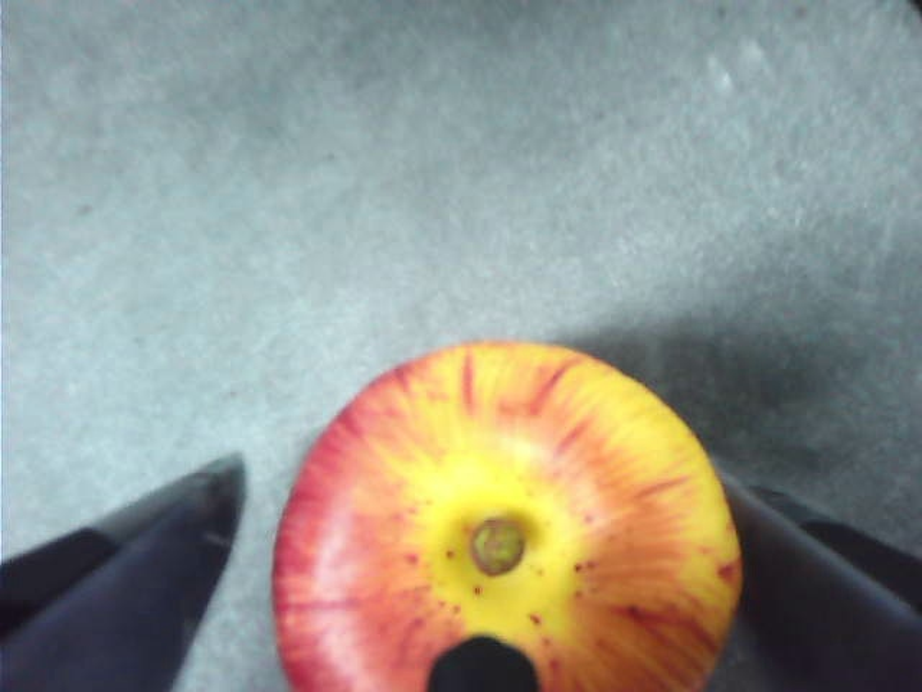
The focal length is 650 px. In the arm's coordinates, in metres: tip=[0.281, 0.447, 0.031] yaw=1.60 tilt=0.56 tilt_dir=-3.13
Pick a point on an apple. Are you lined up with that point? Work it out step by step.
Apple: at (510, 493)
Going straight down, the gripper lands at: (472, 469)
Gap right in the picture: about 0.004 m
Gap up in the picture: about -0.003 m
Picture right, in the arm's axes = (cos(yaw), sin(yaw)) = (cos(1.60), sin(1.60)) = (-0.029, 1.000)
Picture up, in the arm's axes = (-sin(yaw), cos(yaw)) = (-1.000, -0.029)
Move = gap right * picture right + gap up * picture up = 0.004 * (-0.029, 1.000) + (-0.003) * (-1.000, -0.029) = (0.003, 0.004) m
New position = tip + move = (0.281, 0.447) + (0.003, 0.004) = (0.284, 0.451) m
Length of the move = sqrt(0.003^2 + 0.004^2) = 0.005 m
Lined up (within 0.02 m)? 0.005 < 0.02, so yes
